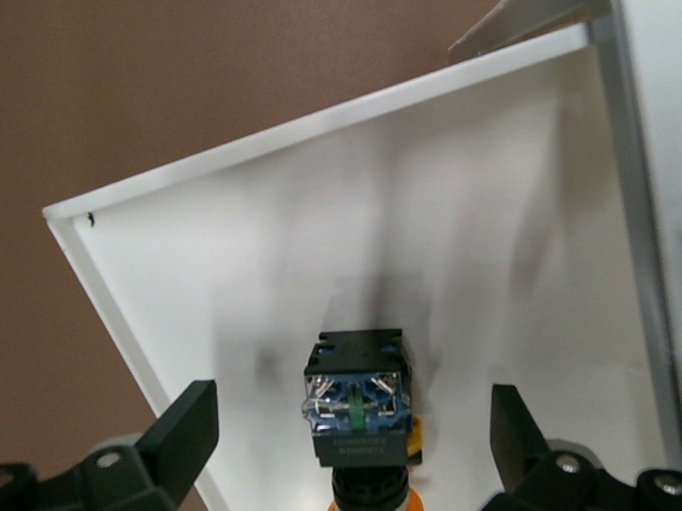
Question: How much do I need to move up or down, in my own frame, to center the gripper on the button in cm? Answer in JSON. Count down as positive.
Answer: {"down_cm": 0.7}

